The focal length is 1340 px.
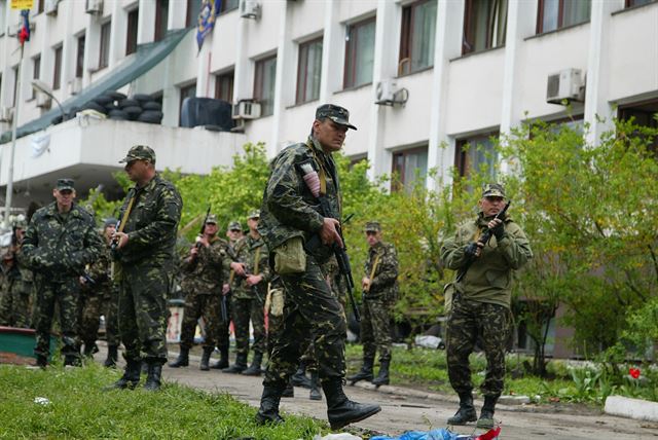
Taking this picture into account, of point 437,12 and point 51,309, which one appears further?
point 437,12

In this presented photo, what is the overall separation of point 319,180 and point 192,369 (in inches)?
397

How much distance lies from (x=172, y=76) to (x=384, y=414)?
95.0 ft

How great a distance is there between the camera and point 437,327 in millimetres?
26969

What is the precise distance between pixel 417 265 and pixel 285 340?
1023 cm

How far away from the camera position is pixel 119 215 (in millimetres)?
12484

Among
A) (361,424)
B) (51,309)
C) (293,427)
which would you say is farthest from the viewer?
(51,309)

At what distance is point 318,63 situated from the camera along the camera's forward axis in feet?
111

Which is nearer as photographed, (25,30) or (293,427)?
(293,427)

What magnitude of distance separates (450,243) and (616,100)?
1128 cm

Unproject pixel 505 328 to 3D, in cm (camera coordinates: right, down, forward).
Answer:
(157, 96, 1195)

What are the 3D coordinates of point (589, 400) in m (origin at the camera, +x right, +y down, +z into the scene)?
(3.12, 2.16, 16.09)

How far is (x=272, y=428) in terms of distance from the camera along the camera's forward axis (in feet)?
30.1

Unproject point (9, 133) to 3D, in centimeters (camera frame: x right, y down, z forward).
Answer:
(-1047, -285, 4406)

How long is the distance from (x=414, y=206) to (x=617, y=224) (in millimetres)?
4230

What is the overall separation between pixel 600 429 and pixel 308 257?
4867mm

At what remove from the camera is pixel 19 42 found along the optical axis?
176 feet

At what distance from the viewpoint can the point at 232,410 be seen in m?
10.2

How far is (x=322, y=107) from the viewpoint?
9.60 metres

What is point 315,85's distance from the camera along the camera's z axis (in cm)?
3403

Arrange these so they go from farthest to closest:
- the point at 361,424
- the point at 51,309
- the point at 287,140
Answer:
the point at 287,140, the point at 51,309, the point at 361,424

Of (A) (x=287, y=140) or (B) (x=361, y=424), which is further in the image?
(A) (x=287, y=140)

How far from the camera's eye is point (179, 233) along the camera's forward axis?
82.8 feet
